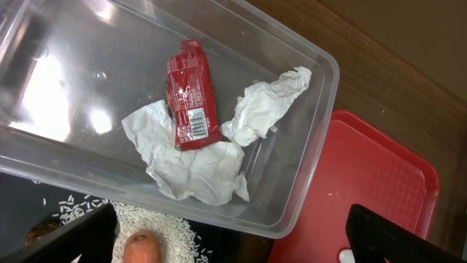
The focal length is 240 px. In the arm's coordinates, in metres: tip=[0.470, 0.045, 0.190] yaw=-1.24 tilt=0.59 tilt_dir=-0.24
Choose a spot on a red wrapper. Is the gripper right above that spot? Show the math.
Red wrapper: pixel (190, 94)
Going straight down, the gripper lands at: (180, 169)
Error right in the picture ≈ 0.009 m
Error up in the picture ≈ 0.079 m
Picture right, in the arm's axes = (cos(yaw), sin(yaw)) = (cos(-1.24), sin(-1.24)) = (0.325, -0.946)
Picture up, in the arm's axes = (-sin(yaw), cos(yaw)) = (0.946, 0.325)
Move = error right × picture right + error up × picture up = 0.009 × (0.325, -0.946) + 0.079 × (0.946, 0.325) = (0.078, 0.017) m
Goal = tip + move = (0.470, 0.045) + (0.078, 0.017) = (0.548, 0.062) m
Length of the move = √(0.078² + 0.017²) = 0.080 m
Lined up (within 0.02 m)? 0.080 ≥ 0.02, so no
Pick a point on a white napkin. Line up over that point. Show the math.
White napkin: pixel (197, 172)
Going straight down, the gripper lands at: (180, 169)
Error right in the picture ≈ 0.021 m
Error up in the picture ≈ -0.005 m
Picture right, in the arm's axes = (cos(yaw), sin(yaw)) = (cos(-1.24), sin(-1.24)) = (0.325, -0.946)
Picture up, in the arm's axes = (-sin(yaw), cos(yaw)) = (0.946, 0.325)
Move = error right × picture right + error up × picture up = 0.021 × (0.325, -0.946) + (-0.005) × (0.946, 0.325) = (0.002, -0.021) m
Goal = tip + move = (0.470, 0.045) + (0.002, -0.021) = (0.472, 0.024) m
Length of the move = √(0.002² + (-0.021)²) = 0.021 m
Already lined up (within 0.02 m)? 0.021 ≥ 0.02, so no
